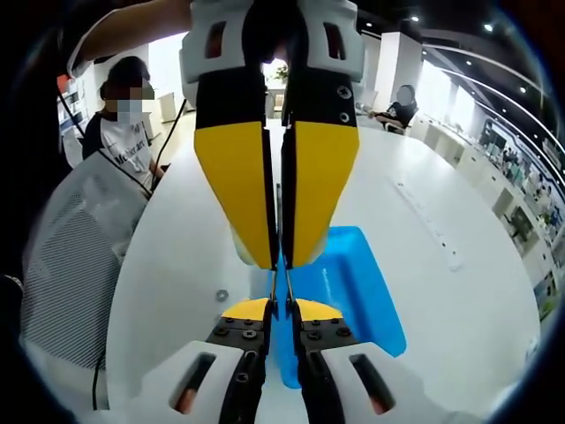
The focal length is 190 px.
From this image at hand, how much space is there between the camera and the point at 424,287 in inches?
8.53

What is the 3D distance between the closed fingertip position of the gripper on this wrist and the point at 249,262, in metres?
0.08

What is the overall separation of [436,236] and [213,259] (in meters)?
0.42

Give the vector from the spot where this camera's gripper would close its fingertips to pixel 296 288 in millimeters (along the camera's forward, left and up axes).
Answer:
(93, -11, -27)

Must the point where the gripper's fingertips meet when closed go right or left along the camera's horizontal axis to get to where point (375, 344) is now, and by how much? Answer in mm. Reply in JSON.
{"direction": "right", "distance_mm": 33}

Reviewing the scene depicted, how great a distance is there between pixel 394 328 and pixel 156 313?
0.900 feet

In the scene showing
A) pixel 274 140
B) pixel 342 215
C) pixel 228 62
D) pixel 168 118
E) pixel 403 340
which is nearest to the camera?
pixel 228 62

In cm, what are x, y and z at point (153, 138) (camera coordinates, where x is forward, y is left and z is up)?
(247.2, 229.5, 136.3)

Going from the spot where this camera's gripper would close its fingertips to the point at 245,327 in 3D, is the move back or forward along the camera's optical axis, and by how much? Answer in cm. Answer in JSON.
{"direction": "back", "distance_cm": 5.3}

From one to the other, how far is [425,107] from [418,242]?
14.250 ft

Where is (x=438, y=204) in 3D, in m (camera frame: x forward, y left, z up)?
(0.378, -0.416, 0.031)

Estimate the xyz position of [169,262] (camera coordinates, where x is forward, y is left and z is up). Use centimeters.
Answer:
(22.7, 16.4, -6.7)

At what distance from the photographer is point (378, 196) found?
37.2 centimetres

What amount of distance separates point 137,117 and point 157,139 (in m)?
2.54

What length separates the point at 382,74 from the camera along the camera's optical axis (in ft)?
8.71

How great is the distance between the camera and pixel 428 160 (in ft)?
2.00

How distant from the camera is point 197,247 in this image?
25.1cm

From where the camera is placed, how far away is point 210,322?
17.8cm

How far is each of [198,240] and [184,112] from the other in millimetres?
4778

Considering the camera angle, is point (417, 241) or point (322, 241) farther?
point (417, 241)

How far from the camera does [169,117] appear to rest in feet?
9.97

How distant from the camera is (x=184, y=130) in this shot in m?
2.68

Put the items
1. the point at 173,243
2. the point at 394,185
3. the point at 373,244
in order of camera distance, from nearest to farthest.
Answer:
the point at 173,243 < the point at 373,244 < the point at 394,185

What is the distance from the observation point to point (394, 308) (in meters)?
0.15

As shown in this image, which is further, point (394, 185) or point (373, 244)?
point (394, 185)

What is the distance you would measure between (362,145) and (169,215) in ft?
2.03

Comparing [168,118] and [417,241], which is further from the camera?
[168,118]
